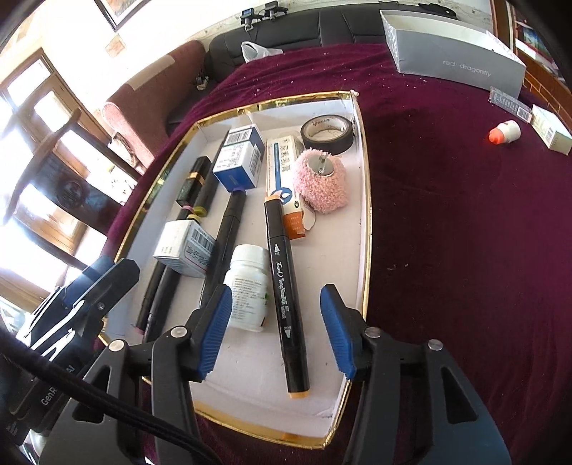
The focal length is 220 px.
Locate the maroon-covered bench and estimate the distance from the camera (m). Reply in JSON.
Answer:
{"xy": [447, 214], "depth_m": 0.144}

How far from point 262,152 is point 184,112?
3.937 feet

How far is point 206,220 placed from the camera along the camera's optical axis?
0.737ft

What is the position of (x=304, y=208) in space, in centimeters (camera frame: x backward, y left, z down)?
(-17.2, -2.3, -2.1)

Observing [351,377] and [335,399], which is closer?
[351,377]

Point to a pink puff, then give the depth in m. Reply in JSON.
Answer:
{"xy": [321, 180], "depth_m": 0.165}

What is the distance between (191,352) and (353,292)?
0.111 metres

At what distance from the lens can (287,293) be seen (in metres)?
0.136

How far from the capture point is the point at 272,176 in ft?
0.653

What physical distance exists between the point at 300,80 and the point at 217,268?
0.373 m

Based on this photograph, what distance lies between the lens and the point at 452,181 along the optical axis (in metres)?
0.155

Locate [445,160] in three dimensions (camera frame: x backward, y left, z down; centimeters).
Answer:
(-16.8, -17.6, -7.7)

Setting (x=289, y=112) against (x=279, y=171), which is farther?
(x=289, y=112)

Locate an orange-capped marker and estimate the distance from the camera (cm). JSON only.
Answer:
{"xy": [283, 290], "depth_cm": 13.7}

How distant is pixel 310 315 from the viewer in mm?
144

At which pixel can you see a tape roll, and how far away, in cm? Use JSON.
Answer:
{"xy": [327, 133], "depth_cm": 23.2}

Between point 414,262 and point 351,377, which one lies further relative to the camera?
point 414,262

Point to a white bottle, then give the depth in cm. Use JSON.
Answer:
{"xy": [248, 287], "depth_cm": 13.8}

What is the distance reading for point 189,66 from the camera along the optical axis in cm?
113.5

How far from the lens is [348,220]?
0.170 meters

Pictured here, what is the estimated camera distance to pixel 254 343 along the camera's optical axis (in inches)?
5.73

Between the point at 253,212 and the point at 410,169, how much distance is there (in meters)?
0.160
